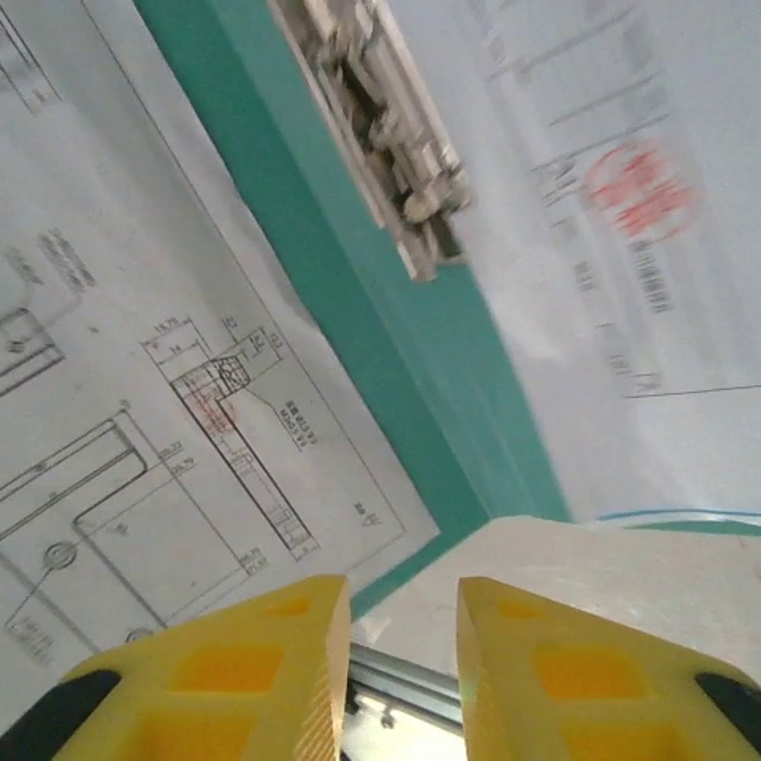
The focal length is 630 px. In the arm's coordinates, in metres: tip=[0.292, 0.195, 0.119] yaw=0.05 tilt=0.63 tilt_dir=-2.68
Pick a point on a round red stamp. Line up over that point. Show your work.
Round red stamp: pixel (636, 186)
Where the gripper would land: (630, 292)
Offset right in the picture ≈ -0.006 m
Offset up in the picture ≈ 0.027 m
Picture right, in the arm's axes = (cos(yaw), sin(yaw)) = (cos(0.05), sin(0.05)) = (0.999, 0.050)
Picture up, in the arm's axes = (-sin(yaw), cos(yaw)) = (-0.050, 0.999)
Move = offset right * picture right + offset up * picture up = -0.006 * (0.999, 0.050) + 0.027 * (-0.050, 0.999) = (-0.007, 0.027) m
New position = tip + move = (0.292, 0.195) + (-0.007, 0.027) = (0.285, 0.222) m
Distance to move = sqrt((-0.007)^2 + 0.027^2) = 0.028 m
Lined up before the move (within 0.02 m)? 0.028 >= 0.02, so no
